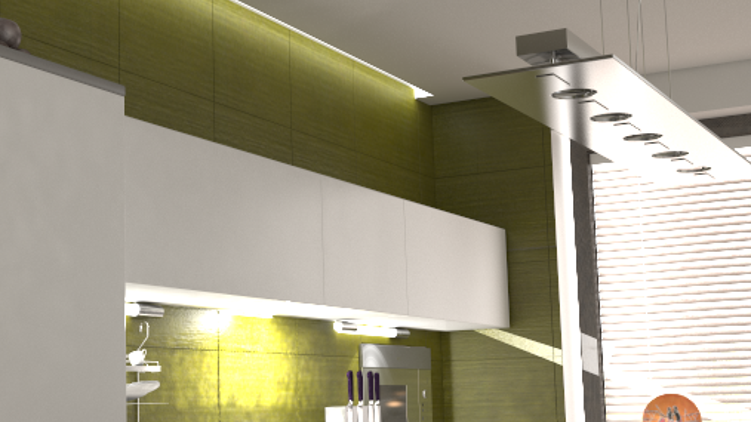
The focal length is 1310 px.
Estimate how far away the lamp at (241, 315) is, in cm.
444.6
